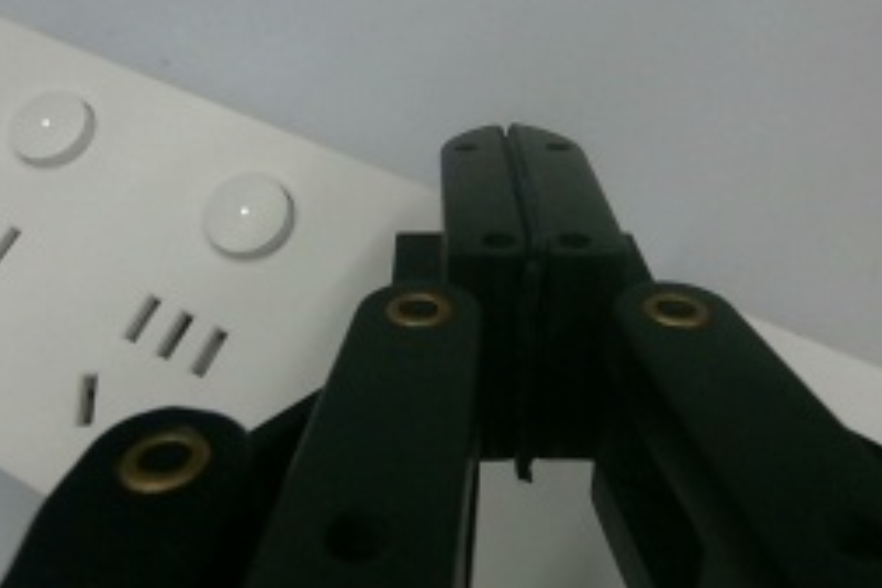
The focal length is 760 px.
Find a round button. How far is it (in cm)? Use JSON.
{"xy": [50, 131], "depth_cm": 13.3}
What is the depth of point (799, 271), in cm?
14.7
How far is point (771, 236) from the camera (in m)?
0.150
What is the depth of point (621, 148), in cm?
16.0
